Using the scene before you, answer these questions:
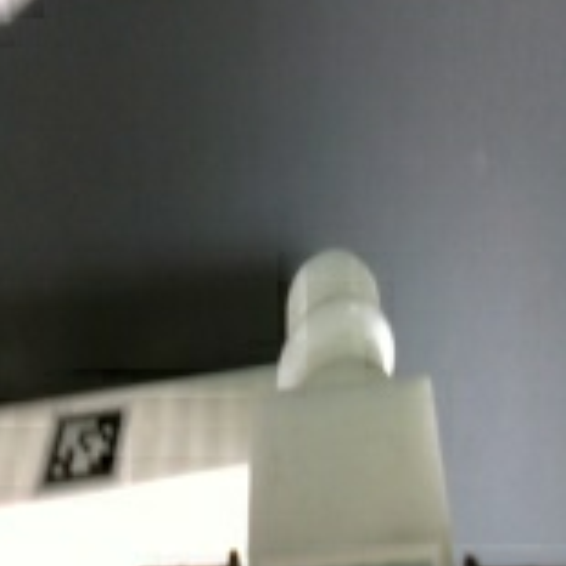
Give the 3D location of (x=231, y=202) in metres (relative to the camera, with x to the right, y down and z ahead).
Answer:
(-0.016, -0.014, 0.183)

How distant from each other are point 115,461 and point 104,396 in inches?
0.82

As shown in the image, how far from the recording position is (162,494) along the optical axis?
17.0 cm

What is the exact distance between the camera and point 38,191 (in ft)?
0.579

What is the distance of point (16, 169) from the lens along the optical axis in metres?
0.174

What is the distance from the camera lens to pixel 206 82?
173 mm

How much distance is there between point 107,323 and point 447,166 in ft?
0.373

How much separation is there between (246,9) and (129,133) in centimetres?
4.0

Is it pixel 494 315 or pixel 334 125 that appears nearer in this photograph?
pixel 334 125

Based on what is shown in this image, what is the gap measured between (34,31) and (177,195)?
0.151 ft

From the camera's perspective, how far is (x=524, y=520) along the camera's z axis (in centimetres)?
22.5

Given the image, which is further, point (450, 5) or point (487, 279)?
point (487, 279)

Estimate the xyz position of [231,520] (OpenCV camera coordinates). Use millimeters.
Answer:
(-18, 46, 199)

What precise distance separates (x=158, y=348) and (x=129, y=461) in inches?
1.06

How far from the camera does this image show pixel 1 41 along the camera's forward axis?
16.6 cm

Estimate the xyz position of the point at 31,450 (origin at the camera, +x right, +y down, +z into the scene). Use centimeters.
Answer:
(-7.6, 2.9, 17.8)

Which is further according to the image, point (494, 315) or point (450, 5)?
point (494, 315)

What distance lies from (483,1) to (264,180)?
0.074 m

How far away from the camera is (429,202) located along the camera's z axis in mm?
188

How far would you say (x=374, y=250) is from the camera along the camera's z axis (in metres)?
0.191

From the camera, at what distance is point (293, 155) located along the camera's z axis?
18.1 cm
